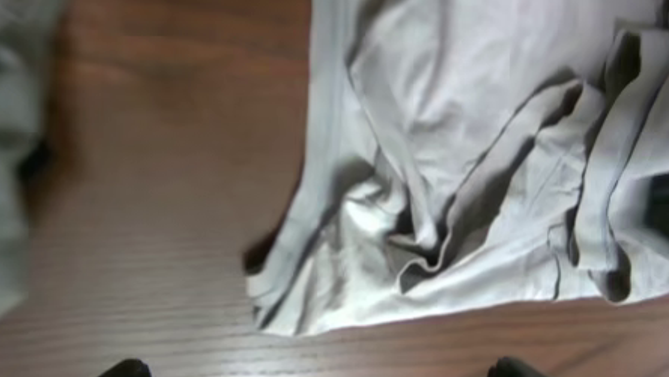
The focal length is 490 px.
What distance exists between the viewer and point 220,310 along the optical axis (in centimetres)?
26.0

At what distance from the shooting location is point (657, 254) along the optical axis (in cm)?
29.7

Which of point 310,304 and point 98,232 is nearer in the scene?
point 98,232

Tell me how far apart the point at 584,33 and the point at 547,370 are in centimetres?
21.3

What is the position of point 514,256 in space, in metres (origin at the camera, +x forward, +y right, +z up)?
(0.288, 0.106, -0.040)

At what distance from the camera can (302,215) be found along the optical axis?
10.43 inches

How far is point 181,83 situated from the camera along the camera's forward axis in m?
0.243

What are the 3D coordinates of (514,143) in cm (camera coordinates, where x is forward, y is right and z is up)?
(28.2, 10.3, 2.5)

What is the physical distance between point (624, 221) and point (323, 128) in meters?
0.188

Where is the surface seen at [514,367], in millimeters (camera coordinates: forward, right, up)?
(86, 32, -32)

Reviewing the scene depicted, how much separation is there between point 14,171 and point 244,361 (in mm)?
155

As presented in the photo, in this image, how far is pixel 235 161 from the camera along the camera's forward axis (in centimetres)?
25.4

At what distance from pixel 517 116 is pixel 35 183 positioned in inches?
10.15

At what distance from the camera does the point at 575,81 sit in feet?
0.917

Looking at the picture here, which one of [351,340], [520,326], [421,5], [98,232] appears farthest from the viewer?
[520,326]

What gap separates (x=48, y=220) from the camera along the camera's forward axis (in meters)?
0.233

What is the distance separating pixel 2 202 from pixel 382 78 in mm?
185

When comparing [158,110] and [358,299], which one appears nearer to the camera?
[158,110]

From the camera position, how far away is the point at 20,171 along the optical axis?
17.6cm

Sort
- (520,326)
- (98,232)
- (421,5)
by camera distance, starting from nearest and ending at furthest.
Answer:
(98,232)
(421,5)
(520,326)

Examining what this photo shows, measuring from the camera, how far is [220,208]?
25.4 centimetres

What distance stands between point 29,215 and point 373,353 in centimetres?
19.9

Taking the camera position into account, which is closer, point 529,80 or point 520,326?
point 529,80
